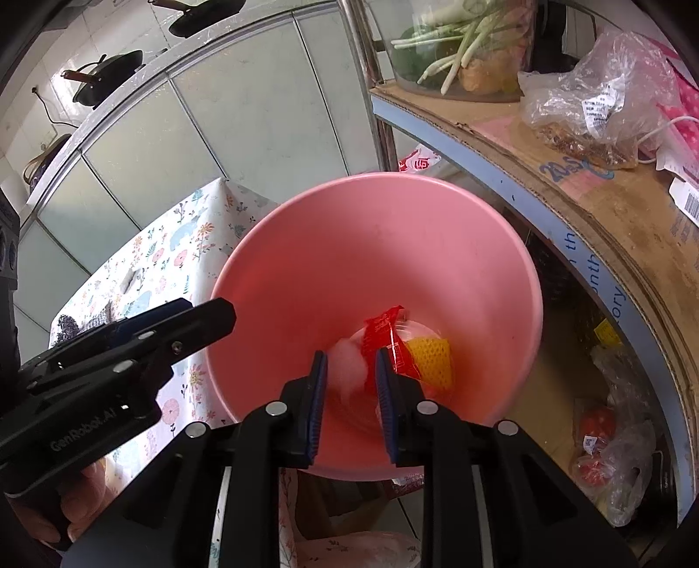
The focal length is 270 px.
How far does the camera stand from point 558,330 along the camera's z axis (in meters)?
0.372

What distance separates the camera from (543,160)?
0.149 meters

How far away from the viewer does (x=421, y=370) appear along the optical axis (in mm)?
319

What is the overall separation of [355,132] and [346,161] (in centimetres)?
11.8

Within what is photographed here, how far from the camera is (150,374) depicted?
0.067 metres

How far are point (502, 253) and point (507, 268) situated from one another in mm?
12

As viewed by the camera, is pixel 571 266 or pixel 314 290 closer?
pixel 571 266

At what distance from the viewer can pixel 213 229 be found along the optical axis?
0.256 metres

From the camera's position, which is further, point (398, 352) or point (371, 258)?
point (398, 352)

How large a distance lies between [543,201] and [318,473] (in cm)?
21.4

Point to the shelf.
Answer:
[612, 210]

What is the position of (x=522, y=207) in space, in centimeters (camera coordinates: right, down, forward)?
(14.1, -6.6, 18.2)

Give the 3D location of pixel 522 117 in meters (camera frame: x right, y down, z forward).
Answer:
(0.144, -0.143, 0.158)

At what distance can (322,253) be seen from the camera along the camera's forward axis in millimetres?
263

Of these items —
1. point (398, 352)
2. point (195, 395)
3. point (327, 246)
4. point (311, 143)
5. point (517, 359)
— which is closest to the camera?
point (517, 359)

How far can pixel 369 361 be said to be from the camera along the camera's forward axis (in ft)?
1.060

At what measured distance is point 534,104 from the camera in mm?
132

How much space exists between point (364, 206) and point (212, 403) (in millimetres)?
204
